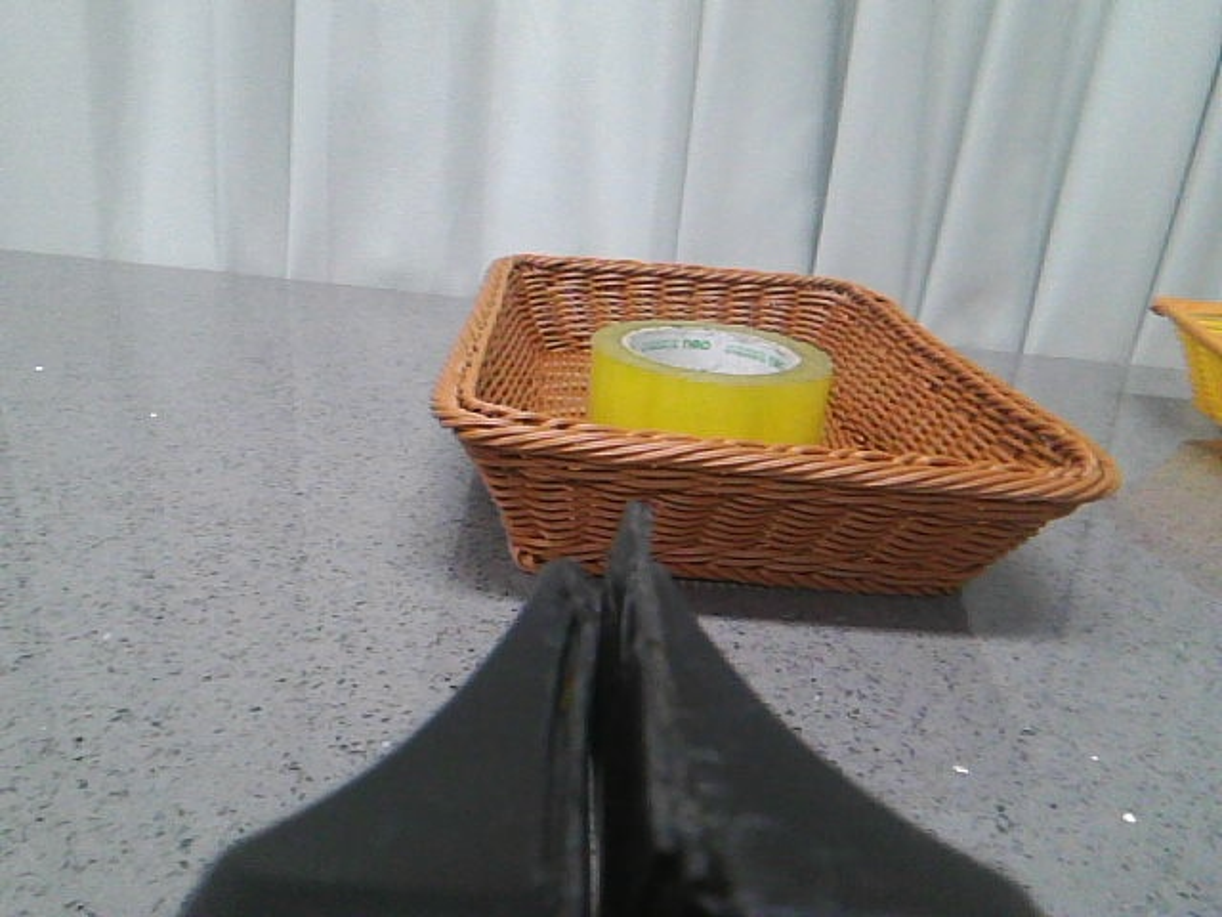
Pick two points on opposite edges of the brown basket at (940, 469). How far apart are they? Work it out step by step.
True span ≈ 23.5 cm
Edge pixels: (433, 404), (1100, 452)
Span in pixels = √((1100 − 433)² + (452 − 404)²) = 669 px
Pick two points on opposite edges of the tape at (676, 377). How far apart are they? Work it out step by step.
True span ≈ 10.4 cm
Edge pixels: (591, 369), (829, 390)
Span in pixels = √((829 − 591)² + (390 − 369)²) = 239 px
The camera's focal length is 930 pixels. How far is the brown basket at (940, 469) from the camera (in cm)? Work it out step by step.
Depth = focal length × true span / span in pixels = 930 × 23.5 / 669 = 32.7 cm
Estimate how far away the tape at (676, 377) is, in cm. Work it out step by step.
Depth = focal length × true span / span in pixels = 930 × 10.4 / 239 = 40.5 cm
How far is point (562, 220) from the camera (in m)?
0.768
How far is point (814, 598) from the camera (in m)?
0.351
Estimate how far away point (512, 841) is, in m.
0.060
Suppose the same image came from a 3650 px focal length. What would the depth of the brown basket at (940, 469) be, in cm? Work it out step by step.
Depth = focal length × true span / span in pixels = 3650 × 23.5 / 669 = 128.2 cm
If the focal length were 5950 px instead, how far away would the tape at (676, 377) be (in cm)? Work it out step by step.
Depth = focal length × true span / span in pixels = 5950 × 10.4 / 239 = 258.9 cm
